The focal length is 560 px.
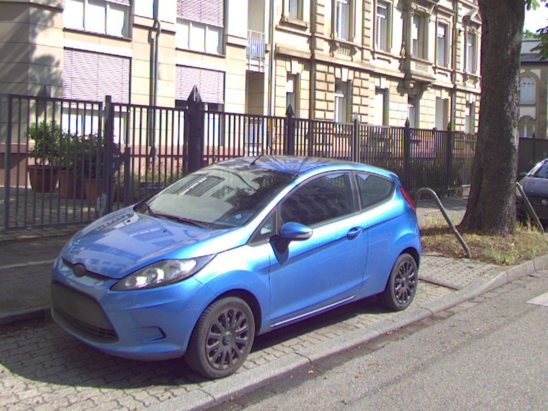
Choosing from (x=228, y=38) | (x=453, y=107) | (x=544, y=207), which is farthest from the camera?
(x=453, y=107)

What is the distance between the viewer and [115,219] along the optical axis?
464 centimetres

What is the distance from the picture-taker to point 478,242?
861 centimetres

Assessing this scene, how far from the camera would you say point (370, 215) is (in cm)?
532

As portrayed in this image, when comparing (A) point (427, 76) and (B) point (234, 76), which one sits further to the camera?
(A) point (427, 76)

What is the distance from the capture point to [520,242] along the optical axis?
8852mm

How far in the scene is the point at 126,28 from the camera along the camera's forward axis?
15.5m

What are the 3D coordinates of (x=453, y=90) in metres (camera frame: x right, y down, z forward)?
(9.65, -6.00, 30.98)

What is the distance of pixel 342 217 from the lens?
16.5 feet

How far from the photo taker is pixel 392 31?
2592 centimetres

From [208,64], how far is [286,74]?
392 cm

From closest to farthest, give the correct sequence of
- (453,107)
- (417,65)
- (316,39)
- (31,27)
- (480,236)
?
(480,236) → (31,27) → (316,39) → (417,65) → (453,107)

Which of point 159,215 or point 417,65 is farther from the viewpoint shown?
point 417,65

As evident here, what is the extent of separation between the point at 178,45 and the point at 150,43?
1.32m

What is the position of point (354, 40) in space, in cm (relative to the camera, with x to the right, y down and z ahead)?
(333, -661, 2333)

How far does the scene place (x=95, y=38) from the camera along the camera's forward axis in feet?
47.8

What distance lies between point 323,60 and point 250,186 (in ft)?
55.6

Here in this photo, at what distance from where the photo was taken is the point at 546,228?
10293mm

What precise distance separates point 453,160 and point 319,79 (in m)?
6.41

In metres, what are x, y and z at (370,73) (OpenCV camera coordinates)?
(4.21, -5.58, 24.65)

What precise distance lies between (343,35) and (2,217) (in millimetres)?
18102

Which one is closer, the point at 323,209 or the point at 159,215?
the point at 159,215

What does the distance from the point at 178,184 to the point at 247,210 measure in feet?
3.08
